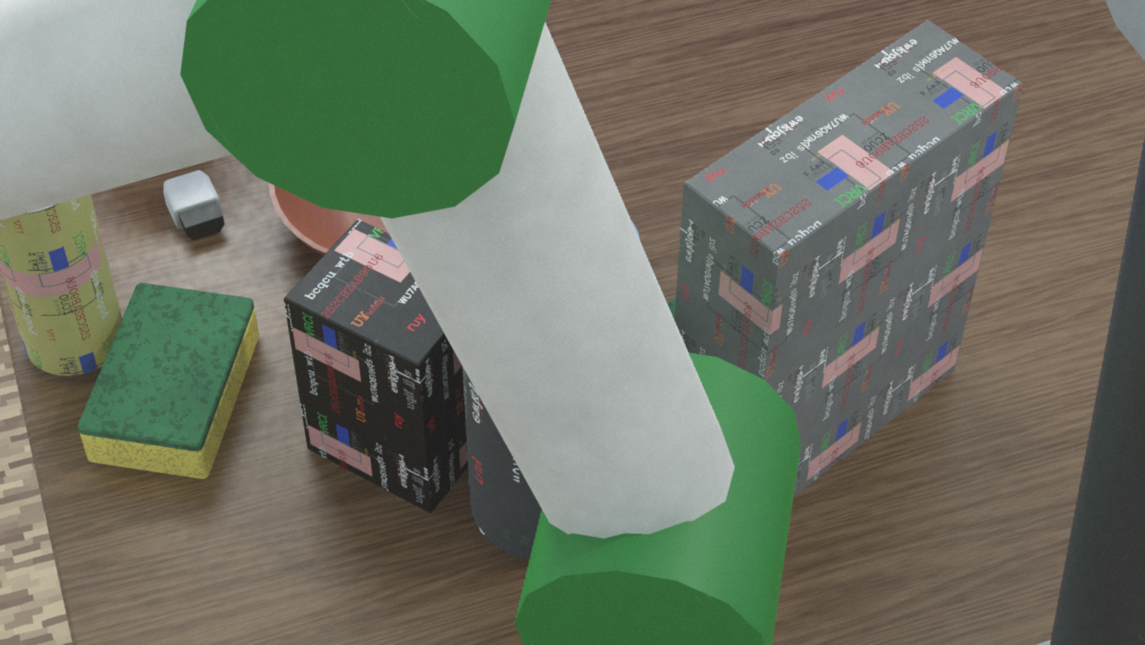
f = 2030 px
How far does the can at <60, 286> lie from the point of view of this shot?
Maybe 1017 mm.
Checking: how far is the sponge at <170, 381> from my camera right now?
Its depth is about 1034 mm.
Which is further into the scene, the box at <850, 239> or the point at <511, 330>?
I think the box at <850, 239>.
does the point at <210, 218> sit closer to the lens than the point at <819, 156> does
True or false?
False.
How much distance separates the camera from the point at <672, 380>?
About 695 mm from the camera.
